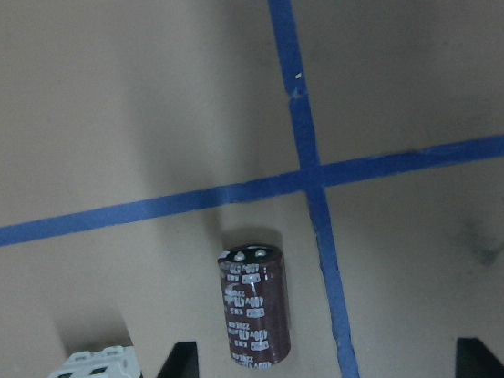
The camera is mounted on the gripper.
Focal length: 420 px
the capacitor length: 0.058 m.
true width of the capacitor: 0.030 m.
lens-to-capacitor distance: 0.188 m.
